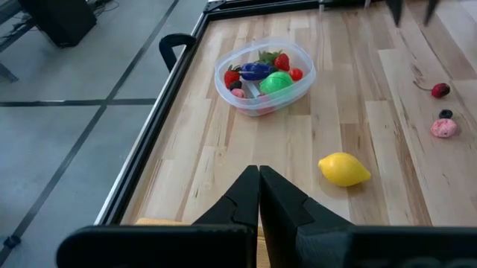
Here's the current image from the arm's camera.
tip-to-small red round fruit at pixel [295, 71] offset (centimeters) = 9.1 to the right, 1.6 up and 36.4 forward
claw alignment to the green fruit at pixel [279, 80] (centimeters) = 5.5 to the right and 0.5 up
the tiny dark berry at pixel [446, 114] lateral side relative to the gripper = right
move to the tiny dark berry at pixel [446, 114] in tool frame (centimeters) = 29.4 to the right, 3.4 down and 24.9 forward
